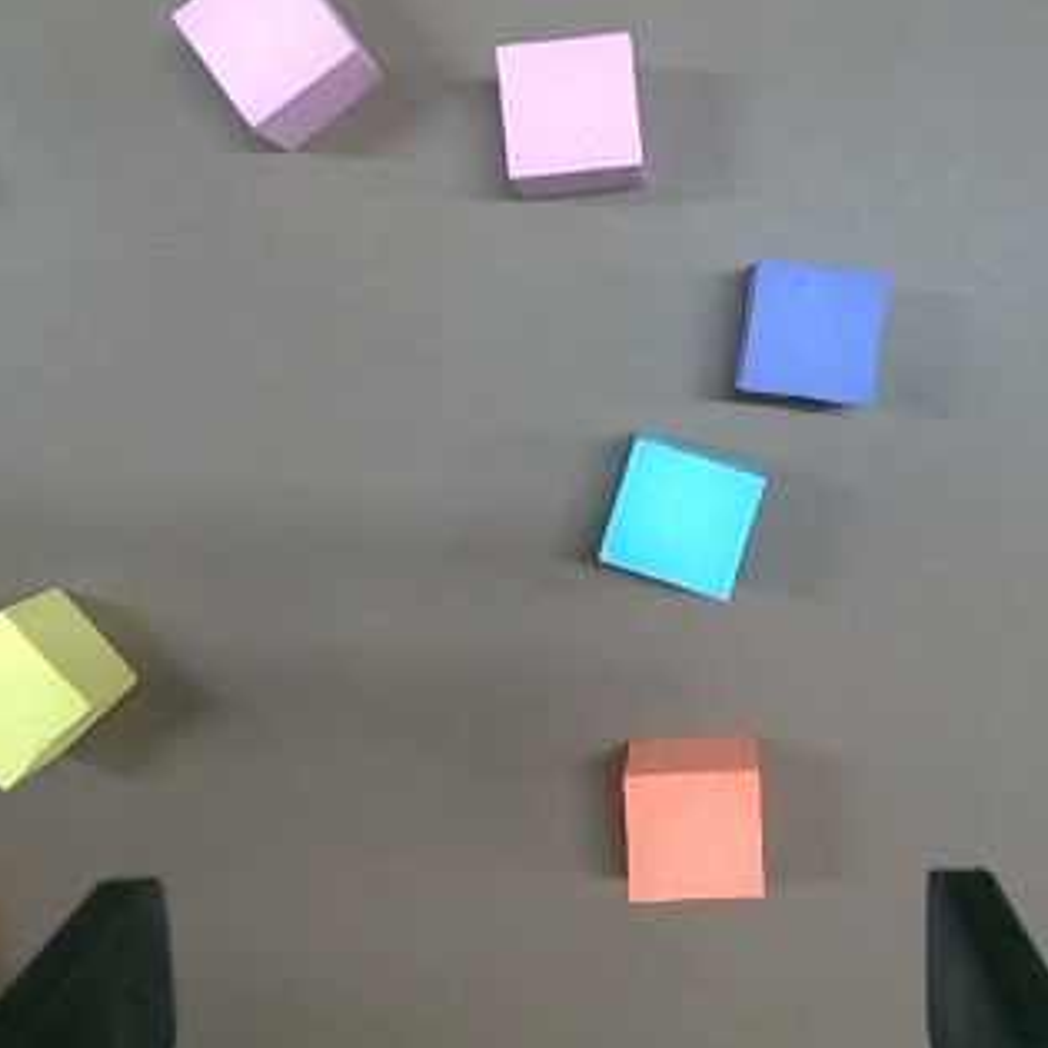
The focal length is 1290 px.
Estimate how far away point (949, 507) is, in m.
0.63
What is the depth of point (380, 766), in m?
0.65
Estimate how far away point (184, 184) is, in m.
0.64
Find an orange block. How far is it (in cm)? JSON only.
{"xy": [693, 813], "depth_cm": 58.2}
